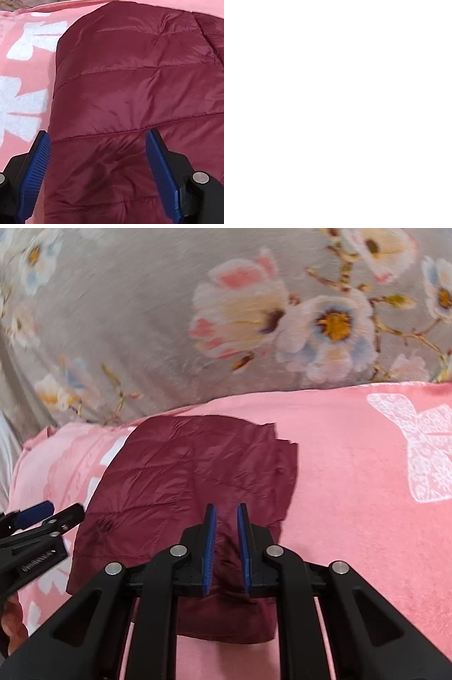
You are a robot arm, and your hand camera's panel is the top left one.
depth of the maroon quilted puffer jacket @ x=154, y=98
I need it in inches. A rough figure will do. 8 inches
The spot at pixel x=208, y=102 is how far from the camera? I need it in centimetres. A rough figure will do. 18 centimetres
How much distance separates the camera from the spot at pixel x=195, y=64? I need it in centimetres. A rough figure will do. 21 centimetres
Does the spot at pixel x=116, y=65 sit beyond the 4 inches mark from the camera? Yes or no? yes
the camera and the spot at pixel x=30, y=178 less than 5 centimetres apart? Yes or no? no
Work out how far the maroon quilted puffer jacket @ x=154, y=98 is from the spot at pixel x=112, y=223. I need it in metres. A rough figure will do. 0.11 metres
